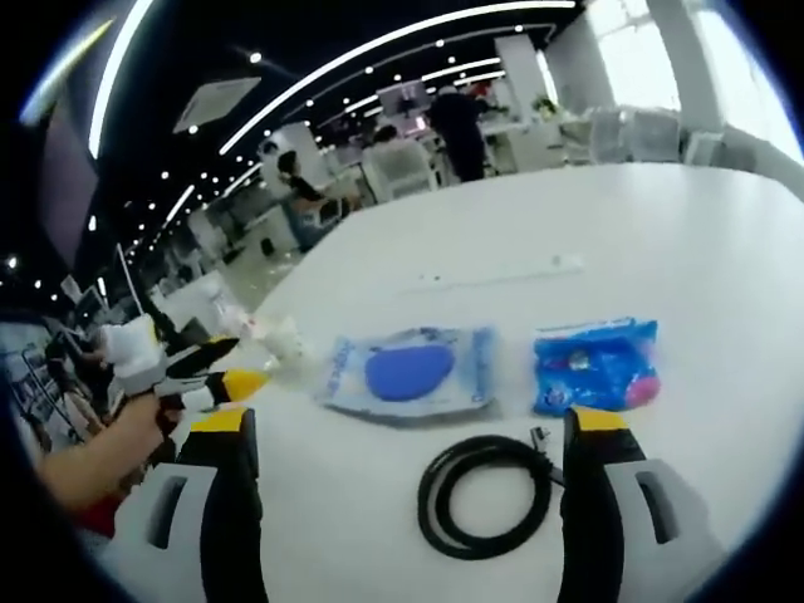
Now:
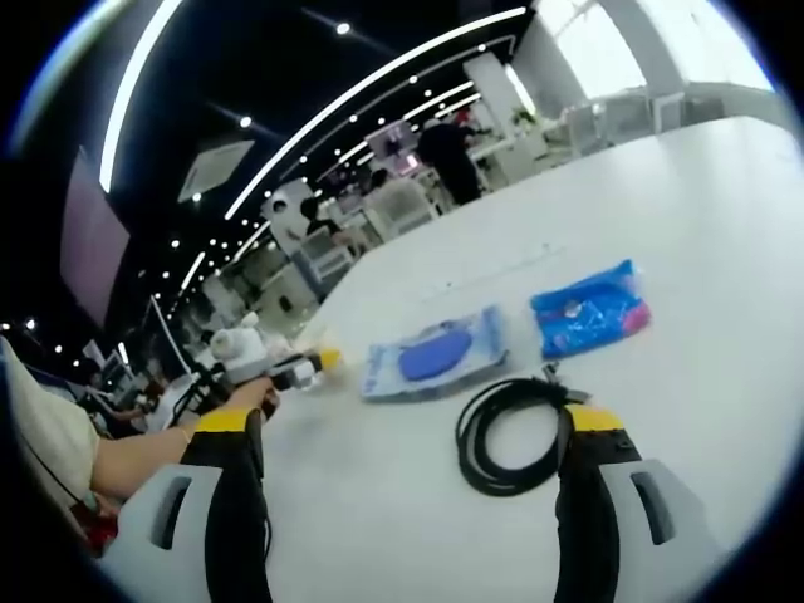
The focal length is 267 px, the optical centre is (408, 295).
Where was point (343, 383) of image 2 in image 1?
[301, 379]
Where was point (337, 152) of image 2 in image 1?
[345, 101]
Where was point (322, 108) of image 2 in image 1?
[338, 55]
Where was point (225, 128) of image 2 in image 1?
[233, 63]
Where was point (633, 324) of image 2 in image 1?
[641, 397]
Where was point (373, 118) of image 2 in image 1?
[390, 73]
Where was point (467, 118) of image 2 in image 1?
[486, 93]
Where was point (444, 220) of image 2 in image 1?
[441, 194]
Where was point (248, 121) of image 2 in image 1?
[258, 57]
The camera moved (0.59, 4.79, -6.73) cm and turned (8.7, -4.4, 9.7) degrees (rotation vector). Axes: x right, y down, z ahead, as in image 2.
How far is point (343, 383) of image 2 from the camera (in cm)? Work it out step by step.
Match in image 1: (301, 379)
Lens distortion: too large to triangulate
Depth ≈ 41.7 cm
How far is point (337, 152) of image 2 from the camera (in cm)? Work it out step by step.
Match in image 1: (345, 101)
Lens distortion: too large to triangulate
Depth ≈ 508.8 cm
